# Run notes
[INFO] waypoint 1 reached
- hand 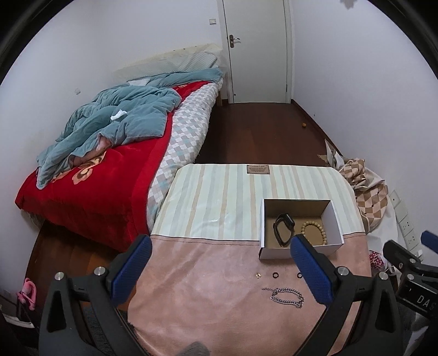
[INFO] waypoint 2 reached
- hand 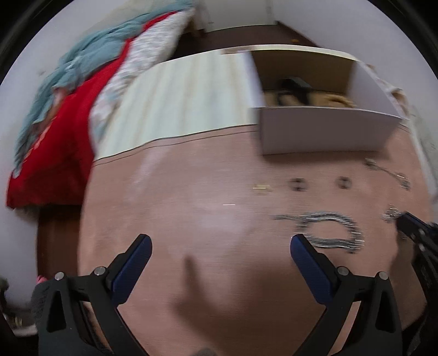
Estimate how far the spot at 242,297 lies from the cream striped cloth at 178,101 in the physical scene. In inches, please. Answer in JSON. {"answer_in": 11.2}
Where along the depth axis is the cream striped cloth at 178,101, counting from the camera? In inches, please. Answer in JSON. {"answer_in": 9.7}
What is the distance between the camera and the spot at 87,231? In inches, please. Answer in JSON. {"answer_in": 7.5}
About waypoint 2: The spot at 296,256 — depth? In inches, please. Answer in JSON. {"answer_in": 3.7}
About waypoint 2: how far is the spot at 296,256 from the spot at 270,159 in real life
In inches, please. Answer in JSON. {"answer_in": 4.4}
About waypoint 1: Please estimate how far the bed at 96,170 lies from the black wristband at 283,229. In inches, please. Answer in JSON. {"answer_in": 28.5}
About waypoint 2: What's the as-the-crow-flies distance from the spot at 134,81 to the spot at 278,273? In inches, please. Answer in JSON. {"answer_in": 19.0}
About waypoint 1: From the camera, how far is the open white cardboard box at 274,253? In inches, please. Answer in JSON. {"answer_in": 12.3}
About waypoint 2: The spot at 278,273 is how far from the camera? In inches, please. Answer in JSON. {"answer_in": 5.3}
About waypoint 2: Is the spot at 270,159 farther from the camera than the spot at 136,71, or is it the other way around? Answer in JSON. {"answer": "spot at 136,71"}
